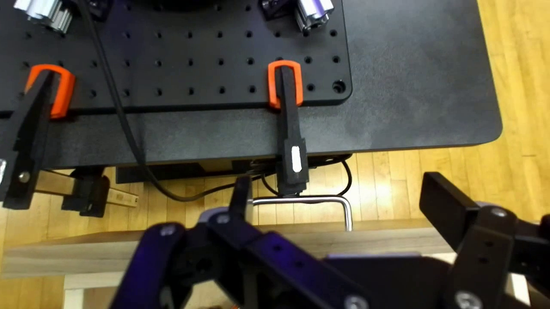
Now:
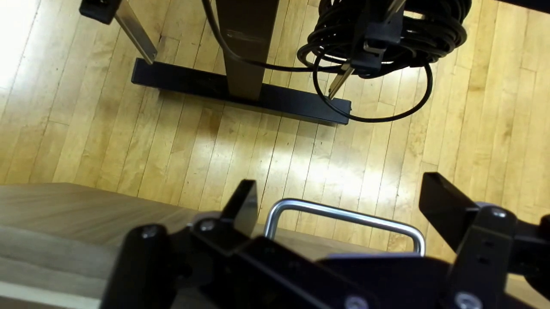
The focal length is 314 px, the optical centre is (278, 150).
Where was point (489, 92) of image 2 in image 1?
hidden
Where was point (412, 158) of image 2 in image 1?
[382, 178]
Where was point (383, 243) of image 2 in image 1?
hidden
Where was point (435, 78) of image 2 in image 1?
hidden
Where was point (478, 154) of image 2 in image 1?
[438, 160]
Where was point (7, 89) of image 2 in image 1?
[3, 219]
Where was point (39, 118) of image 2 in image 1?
[39, 237]
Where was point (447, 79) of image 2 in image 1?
hidden
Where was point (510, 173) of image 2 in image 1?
[470, 168]
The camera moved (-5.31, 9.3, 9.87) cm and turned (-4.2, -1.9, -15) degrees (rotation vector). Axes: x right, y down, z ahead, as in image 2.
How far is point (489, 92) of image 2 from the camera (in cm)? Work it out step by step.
In image 1: hidden, so can't triangulate
Depth ≈ 103.9 cm
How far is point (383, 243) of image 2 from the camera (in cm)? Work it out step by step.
In image 1: hidden, so can't triangulate
Depth ≈ 95.6 cm
